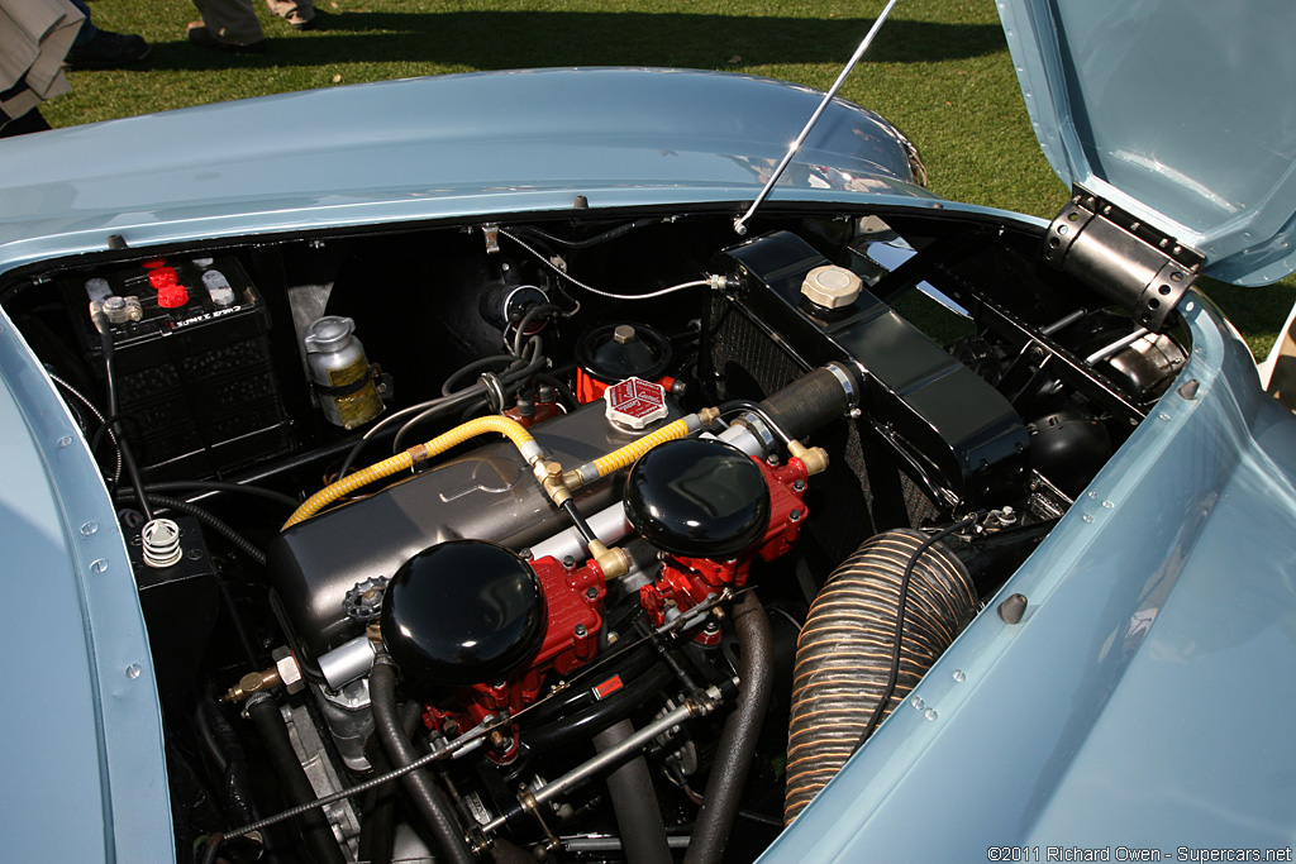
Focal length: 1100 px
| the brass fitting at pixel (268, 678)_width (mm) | 28 |
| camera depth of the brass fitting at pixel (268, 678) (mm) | 981 |
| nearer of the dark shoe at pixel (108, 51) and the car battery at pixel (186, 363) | car battery |
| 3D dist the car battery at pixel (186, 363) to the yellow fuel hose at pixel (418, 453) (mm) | 258 |
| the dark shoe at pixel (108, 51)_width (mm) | 97 |
